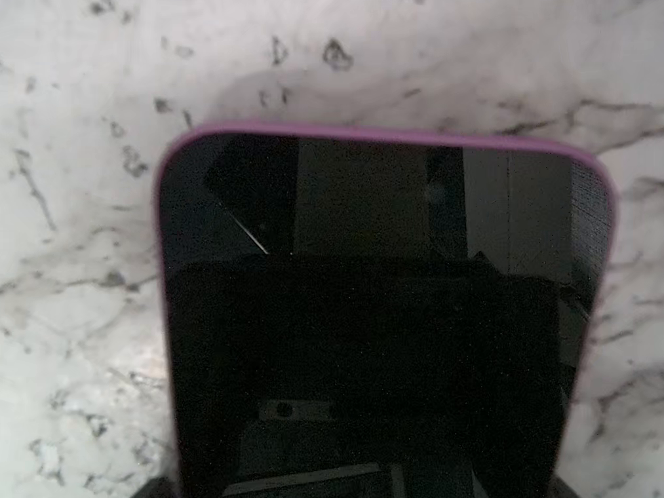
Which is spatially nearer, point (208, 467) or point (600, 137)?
point (600, 137)

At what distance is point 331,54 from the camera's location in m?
0.070

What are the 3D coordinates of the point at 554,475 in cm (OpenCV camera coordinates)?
(4.6, 4.4, 8.8)

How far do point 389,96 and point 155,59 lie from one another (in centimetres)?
3.8

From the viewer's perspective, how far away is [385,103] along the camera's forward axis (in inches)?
2.82

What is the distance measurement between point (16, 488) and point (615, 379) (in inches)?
5.03

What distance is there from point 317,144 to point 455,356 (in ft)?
0.146

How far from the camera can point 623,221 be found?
7.5 cm

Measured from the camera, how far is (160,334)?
86 mm

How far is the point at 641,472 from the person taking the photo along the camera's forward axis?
9.0 cm

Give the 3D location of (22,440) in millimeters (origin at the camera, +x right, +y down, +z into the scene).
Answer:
(-64, 38, 95)

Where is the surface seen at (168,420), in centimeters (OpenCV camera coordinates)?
(-3.3, 3.3, 9.2)

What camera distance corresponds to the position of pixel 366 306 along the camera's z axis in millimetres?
80

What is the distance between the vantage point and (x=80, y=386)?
90 mm

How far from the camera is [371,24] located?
0.068 metres

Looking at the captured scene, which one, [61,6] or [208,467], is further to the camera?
[208,467]

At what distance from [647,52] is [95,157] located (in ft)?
0.300

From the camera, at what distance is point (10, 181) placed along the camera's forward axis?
0.079 meters

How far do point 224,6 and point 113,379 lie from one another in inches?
2.68
